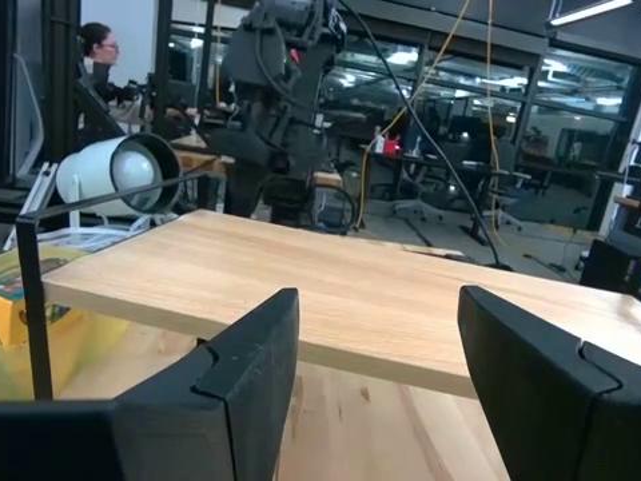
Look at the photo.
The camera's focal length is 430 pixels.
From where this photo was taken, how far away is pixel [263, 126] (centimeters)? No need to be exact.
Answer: 50 cm
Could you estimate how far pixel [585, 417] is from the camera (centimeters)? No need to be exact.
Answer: 6 cm
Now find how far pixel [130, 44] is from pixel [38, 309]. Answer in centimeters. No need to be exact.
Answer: 330 cm
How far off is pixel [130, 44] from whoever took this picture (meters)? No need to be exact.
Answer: 3.02 m
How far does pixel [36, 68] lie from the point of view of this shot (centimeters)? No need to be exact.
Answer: 65 cm
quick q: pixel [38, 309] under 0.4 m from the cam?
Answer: Yes
